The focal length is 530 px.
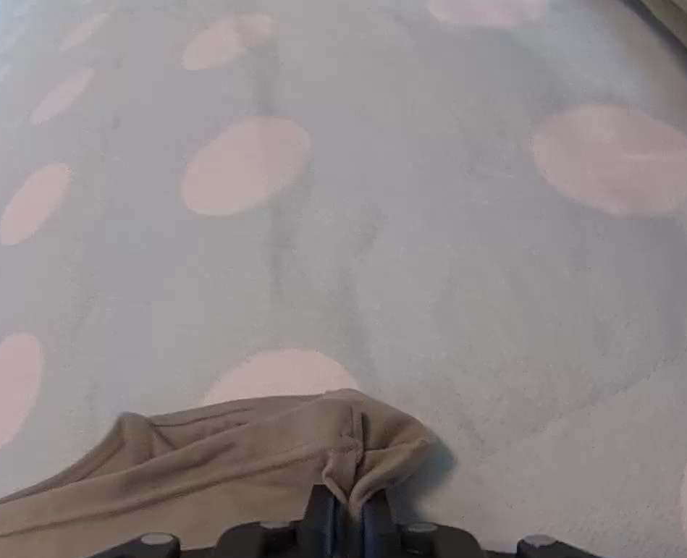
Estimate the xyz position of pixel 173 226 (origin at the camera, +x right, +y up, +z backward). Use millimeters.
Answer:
(-88, 29, -274)

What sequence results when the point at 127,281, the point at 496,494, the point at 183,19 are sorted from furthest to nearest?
1. the point at 183,19
2. the point at 127,281
3. the point at 496,494

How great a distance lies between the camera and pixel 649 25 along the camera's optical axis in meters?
0.246

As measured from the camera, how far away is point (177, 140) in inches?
12.46

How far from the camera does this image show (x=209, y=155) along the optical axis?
29.6 cm

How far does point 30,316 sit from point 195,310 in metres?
0.126

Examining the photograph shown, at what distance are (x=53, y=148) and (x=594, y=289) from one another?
0.394 m

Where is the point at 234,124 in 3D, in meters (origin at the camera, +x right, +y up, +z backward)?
(-0.062, 0.091, -0.303)

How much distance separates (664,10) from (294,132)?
8.05 inches

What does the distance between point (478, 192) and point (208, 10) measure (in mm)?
323

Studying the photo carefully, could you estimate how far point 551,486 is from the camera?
0.496 ft

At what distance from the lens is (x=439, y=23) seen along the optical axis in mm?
295

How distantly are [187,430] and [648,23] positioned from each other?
0.308 metres

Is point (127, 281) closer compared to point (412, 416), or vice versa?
point (412, 416)

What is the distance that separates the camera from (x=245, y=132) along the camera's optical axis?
294 mm

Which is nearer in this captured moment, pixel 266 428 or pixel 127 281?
pixel 266 428

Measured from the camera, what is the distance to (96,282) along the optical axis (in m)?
0.274

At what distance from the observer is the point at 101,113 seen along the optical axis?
381 millimetres

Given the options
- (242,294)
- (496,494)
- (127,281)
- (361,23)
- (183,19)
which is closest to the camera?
(496,494)

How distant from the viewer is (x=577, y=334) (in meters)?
0.175

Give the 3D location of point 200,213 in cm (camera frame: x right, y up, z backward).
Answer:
(-7.2, 3.5, -27.1)

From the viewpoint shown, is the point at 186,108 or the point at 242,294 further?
the point at 186,108

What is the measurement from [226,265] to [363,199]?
6.8 cm
